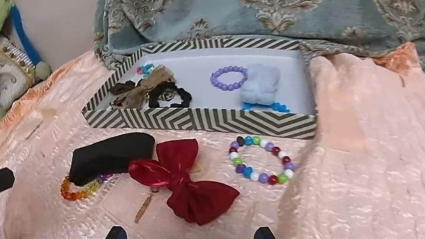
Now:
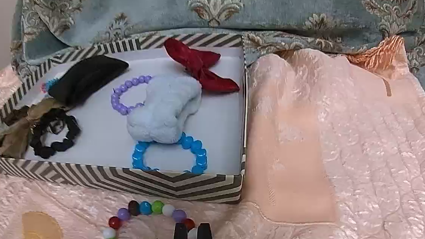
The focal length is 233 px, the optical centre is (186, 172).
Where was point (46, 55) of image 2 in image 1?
[132, 47]
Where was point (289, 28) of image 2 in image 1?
[330, 37]
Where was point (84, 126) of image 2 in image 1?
[193, 96]
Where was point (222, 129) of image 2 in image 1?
[295, 101]
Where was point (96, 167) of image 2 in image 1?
[230, 110]
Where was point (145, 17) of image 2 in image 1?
[222, 23]
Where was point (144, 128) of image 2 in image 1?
[253, 93]
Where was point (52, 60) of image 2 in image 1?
[143, 50]
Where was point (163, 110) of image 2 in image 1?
[265, 82]
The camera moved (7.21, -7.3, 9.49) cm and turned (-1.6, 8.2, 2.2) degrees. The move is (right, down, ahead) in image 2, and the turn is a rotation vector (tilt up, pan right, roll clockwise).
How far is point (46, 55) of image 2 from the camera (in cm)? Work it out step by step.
Same point in image 1: (132, 47)
Lens distortion: too large to triangulate
Depth ≈ 38.1 cm
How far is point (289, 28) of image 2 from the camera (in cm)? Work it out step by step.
Same point in image 1: (330, 37)
Lens distortion: too large to triangulate
Depth ≈ 28.3 cm
